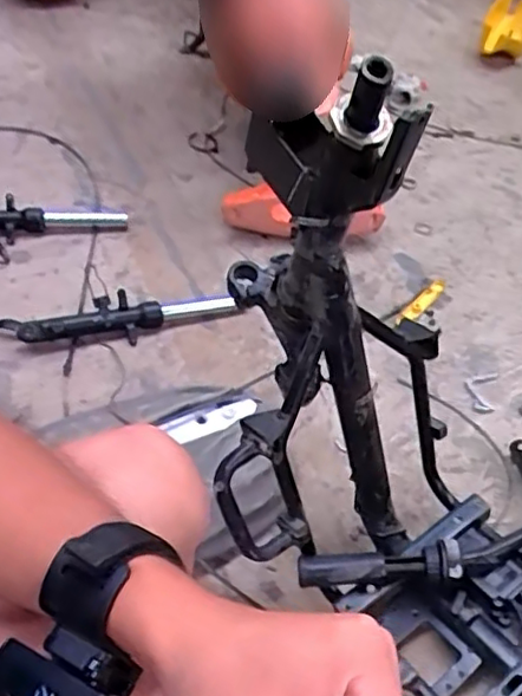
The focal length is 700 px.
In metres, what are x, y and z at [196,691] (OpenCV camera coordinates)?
(-0.024, 0.128, 0.257)

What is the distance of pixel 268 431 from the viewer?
703 millimetres

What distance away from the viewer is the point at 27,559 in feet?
1.078

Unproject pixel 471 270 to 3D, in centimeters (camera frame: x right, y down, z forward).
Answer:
(38.3, -14.0, 125.2)

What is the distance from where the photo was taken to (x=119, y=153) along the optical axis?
1.461 m

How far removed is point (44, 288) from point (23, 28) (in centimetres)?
94.5

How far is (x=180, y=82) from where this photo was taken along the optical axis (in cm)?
164.2

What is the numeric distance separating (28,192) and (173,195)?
25.5 centimetres

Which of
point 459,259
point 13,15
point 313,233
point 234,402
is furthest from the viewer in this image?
point 13,15

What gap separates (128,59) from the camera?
5.631ft

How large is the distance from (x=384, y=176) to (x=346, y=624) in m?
0.350

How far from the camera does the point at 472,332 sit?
1159 mm

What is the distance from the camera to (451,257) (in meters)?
1.260

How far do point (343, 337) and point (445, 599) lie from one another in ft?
1.140

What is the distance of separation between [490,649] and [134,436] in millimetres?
549

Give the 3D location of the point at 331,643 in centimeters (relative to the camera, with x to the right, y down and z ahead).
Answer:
(2.6, 10.9, 25.2)

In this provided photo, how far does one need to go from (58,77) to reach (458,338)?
110.0 centimetres

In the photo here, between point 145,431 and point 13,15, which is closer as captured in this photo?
point 145,431

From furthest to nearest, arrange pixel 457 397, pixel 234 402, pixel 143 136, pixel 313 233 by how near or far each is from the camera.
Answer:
pixel 143 136 > pixel 457 397 > pixel 234 402 > pixel 313 233

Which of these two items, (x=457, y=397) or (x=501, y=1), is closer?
(x=457, y=397)

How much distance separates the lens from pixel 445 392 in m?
1.073

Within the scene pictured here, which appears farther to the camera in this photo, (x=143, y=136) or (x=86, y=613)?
(x=143, y=136)

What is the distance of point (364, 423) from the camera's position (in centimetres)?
74.4
